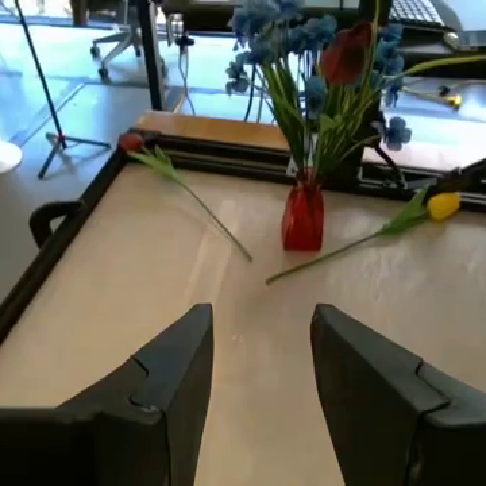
[INFO] the red tulip at pixel [343, 58] sideways correction (cm): 8.1 to the right
[INFO] forward gripper travel left to the red tulip at pixel [343, 58] (cm): 27.2
[INFO] the red tulip at pixel [343, 58] vertical alignment error from the gripper's centerline, hand camera (cm): 7.8 up
